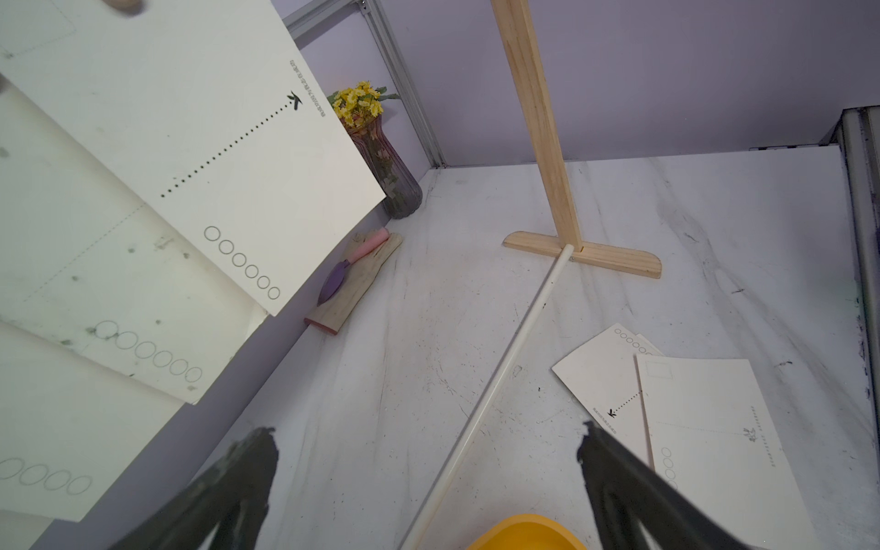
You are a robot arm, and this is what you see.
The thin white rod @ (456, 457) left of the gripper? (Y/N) N
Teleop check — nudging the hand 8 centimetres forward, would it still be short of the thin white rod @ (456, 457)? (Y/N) Y
